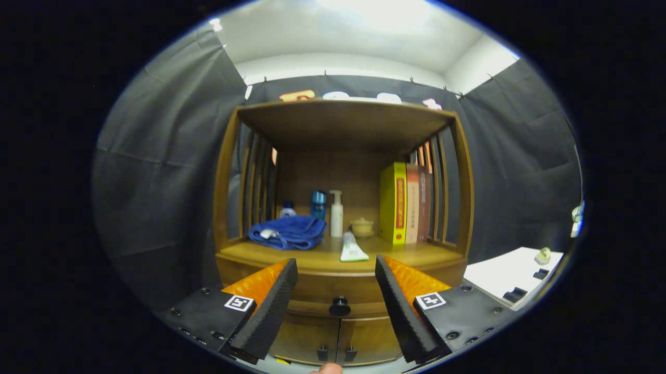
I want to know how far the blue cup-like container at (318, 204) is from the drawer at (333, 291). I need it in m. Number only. 0.367
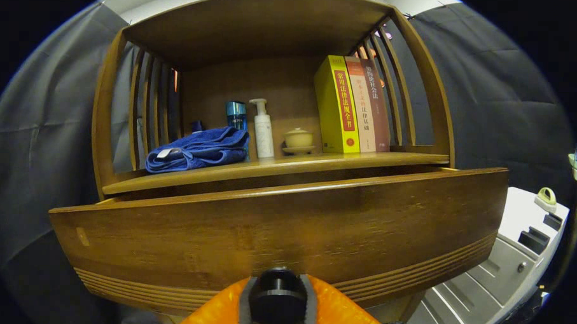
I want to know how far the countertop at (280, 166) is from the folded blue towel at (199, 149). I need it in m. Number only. 0.176
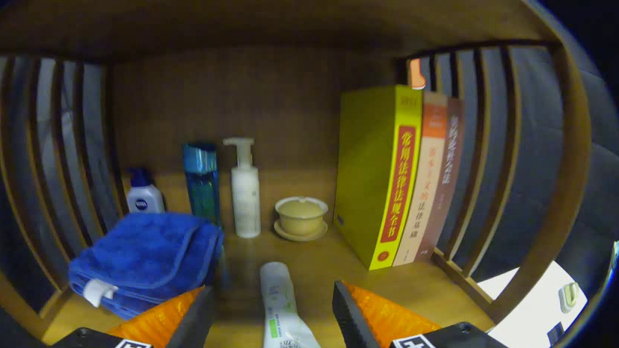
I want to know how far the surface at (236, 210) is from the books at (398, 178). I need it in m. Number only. 0.256
